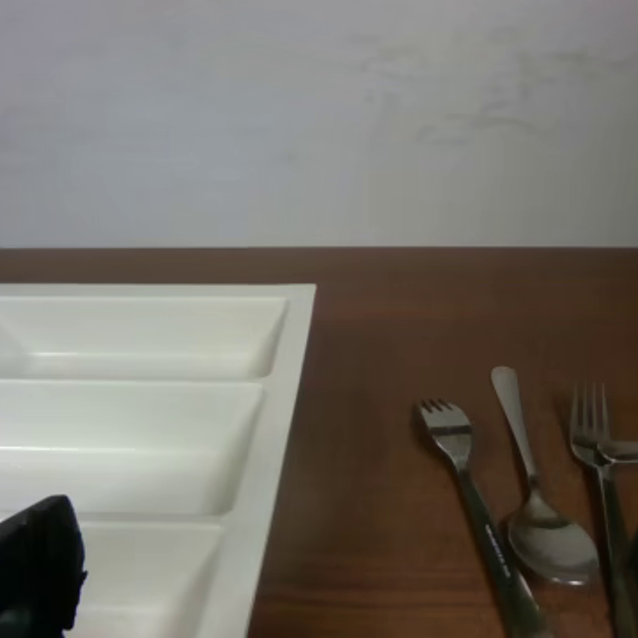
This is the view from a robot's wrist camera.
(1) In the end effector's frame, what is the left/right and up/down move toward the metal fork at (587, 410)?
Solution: 15.4cm right, 14.7cm down
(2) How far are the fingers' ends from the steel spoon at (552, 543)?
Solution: 21.7cm
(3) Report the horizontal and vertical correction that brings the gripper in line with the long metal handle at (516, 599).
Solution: 7.4cm right, 15.9cm down
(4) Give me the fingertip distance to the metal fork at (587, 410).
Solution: 33.2cm
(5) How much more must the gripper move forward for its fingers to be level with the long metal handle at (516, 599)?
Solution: 11.6cm
